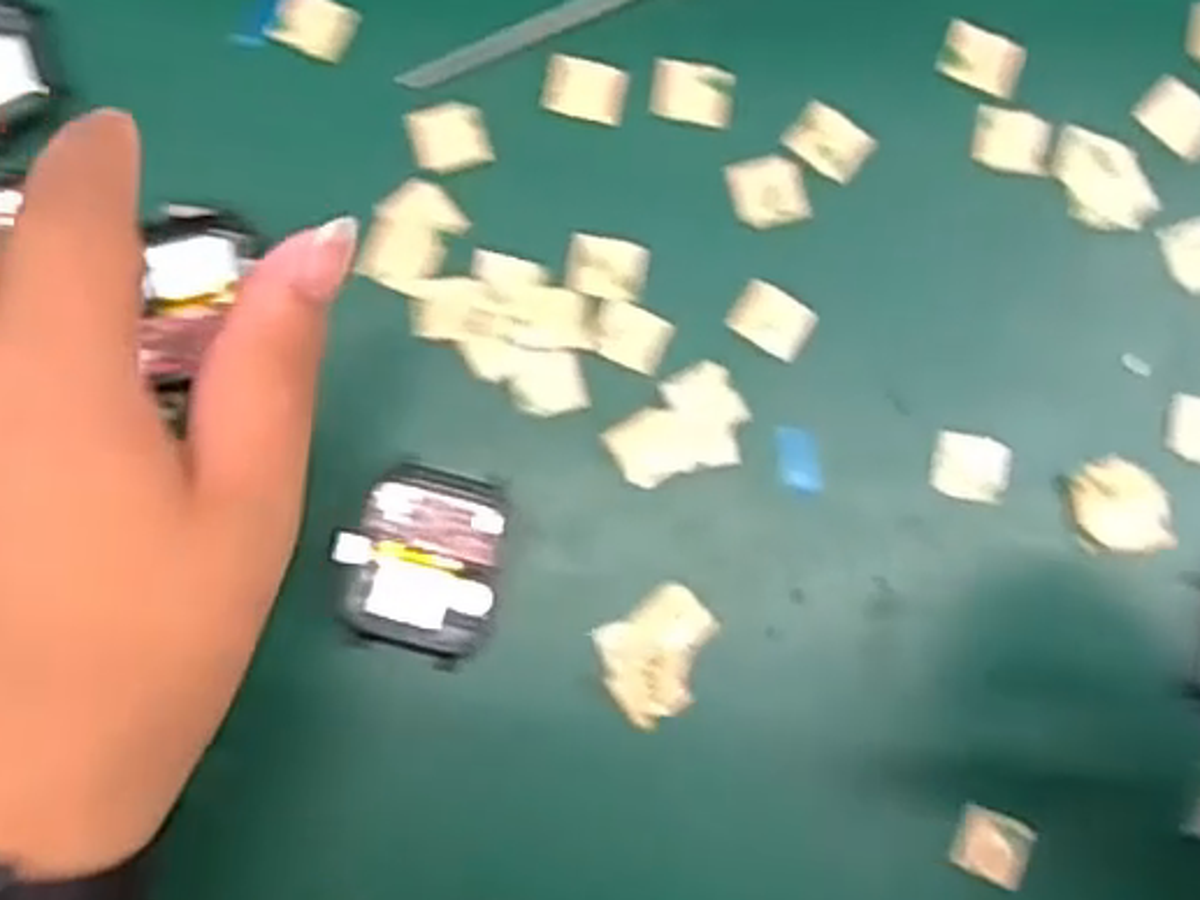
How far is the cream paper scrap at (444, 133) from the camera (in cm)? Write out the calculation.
Endpoints: (412, 149), (485, 127)
Real size ≈ 2.0 cm
Size in pixels = √((485 − 412)² + (149 − 127)²) = 76 px
Focal length ≈ 1410 px
Distance from the camera = focal length × real size / size in pixels = 1410 × 2.0 / 76 = 37.1 cm
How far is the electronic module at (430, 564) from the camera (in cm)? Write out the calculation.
Endpoints: (439, 469), (441, 665)
Real size ≈ 4.9 cm
Size in pixels = √((441 − 439)² + (665 − 469)²) = 196 px
Distance from the camera = focal length × real size / size in pixels = 1410 × 4.9 / 196 = 35.3 cm
